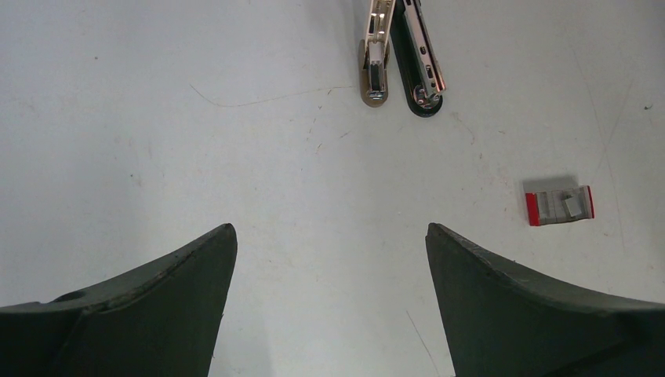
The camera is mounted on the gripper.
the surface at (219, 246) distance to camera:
126 mm
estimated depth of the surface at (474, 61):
371 mm
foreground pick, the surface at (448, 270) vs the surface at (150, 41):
the surface at (448, 270)
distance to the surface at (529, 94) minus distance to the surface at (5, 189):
68 mm
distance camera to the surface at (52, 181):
312 mm
